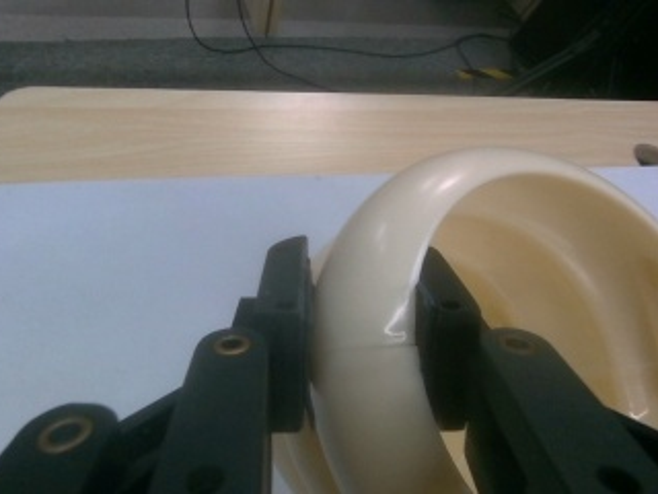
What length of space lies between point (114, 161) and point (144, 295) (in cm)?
11.4

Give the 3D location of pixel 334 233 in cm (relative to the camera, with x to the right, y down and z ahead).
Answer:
(0.3, -0.8, 26.9)

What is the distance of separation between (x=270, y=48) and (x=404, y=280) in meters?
1.534

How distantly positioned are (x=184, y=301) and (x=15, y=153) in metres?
0.157

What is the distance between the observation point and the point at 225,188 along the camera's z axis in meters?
0.265

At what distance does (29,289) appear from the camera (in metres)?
0.207

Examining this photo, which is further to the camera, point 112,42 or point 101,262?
point 112,42

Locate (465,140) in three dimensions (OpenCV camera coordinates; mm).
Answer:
(114, -89, 380)

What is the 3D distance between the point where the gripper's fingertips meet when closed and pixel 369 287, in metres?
0.027

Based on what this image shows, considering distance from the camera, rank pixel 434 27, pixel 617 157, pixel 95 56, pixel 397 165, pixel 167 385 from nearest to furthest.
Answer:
pixel 167 385, pixel 397 165, pixel 617 157, pixel 95 56, pixel 434 27

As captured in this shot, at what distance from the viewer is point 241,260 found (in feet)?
0.800

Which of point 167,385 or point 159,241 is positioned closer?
point 167,385

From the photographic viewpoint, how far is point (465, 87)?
1.612 metres

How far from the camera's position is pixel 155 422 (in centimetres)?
6.6

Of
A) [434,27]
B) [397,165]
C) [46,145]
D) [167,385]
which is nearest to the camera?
[167,385]

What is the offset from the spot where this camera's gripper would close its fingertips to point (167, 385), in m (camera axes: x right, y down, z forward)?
(-0.078, 0.056, 0.087)

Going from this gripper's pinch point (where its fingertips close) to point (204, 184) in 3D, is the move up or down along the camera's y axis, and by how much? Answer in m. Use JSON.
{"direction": "up", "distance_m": 0.045}

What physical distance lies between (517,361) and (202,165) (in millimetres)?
269

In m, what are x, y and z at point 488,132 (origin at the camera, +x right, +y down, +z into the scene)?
(0.138, -0.099, 0.393)

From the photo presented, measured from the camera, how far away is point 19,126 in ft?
0.914

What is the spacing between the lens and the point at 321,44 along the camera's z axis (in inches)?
60.46

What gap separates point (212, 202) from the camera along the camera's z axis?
258mm

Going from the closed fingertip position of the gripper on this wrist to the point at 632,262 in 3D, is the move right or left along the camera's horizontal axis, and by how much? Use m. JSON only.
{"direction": "right", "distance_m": 0.104}

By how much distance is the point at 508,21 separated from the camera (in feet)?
5.813

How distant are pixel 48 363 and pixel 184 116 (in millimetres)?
193

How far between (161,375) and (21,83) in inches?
51.55

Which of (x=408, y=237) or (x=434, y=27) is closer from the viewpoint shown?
(x=408, y=237)
